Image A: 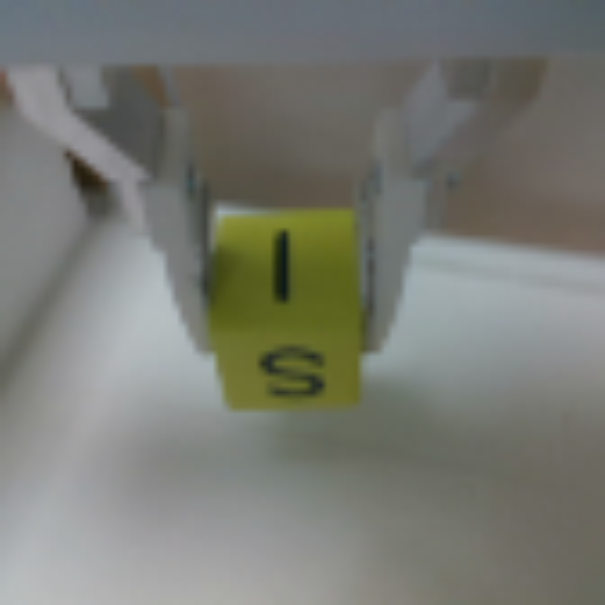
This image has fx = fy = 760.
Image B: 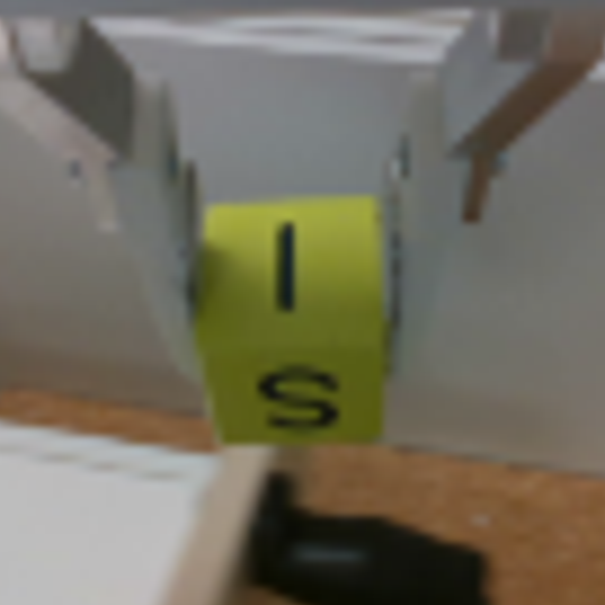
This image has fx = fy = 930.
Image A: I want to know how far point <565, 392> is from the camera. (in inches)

Approx. 8 inches

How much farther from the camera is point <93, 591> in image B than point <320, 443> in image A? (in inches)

5 inches

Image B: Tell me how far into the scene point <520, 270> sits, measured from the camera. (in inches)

Approx. 17 inches

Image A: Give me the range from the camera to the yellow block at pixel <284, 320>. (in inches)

Approx. 7 inches

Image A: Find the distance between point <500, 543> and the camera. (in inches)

Approx. 7 inches

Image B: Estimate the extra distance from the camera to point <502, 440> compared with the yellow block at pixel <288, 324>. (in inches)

Approx. 12 inches

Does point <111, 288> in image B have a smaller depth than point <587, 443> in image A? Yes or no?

No

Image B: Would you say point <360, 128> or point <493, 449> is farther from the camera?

Point <493, 449>

